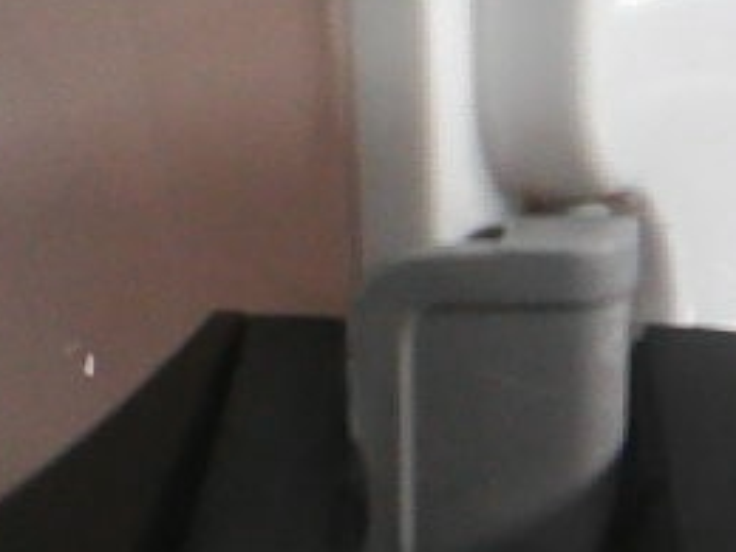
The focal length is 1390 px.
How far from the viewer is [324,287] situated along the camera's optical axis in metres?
0.113

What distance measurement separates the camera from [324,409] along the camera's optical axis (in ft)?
0.329

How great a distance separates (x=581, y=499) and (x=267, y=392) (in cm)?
2.4

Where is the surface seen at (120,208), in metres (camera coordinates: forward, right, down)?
(0.129, -0.022, -0.006)

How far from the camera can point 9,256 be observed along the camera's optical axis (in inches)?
5.47

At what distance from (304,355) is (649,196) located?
3.2 cm

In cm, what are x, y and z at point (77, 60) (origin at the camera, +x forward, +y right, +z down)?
(13.0, -2.7, -2.0)

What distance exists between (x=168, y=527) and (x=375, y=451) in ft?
0.048

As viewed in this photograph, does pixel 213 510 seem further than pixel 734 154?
No

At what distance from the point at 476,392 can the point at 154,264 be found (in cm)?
4.3

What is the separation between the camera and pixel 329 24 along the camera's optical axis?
0.106m

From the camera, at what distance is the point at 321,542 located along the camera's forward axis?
0.088 metres

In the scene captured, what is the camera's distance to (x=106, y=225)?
0.431 feet

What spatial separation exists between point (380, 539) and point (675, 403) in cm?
2.2

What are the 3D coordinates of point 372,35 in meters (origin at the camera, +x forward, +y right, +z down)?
(0.104, 0.000, -0.018)

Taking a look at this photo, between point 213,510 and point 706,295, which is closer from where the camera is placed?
point 213,510

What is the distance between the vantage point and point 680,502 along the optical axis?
0.291 ft

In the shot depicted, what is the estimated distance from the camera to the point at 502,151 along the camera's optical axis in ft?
0.357

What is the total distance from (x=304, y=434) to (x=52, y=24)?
0.173 ft

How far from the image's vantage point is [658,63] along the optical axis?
0.114 metres
